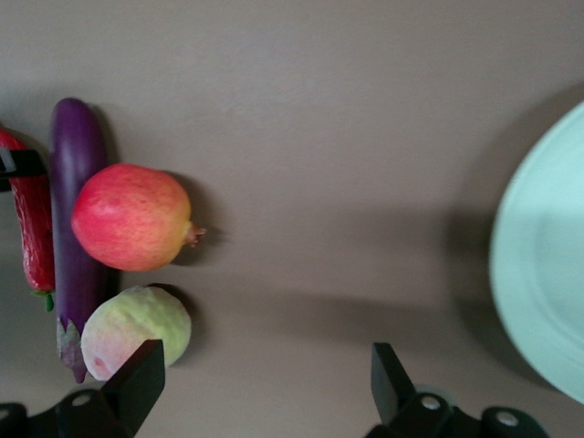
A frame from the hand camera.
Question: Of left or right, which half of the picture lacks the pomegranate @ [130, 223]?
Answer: right

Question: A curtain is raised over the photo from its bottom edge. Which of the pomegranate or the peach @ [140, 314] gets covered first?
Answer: the peach

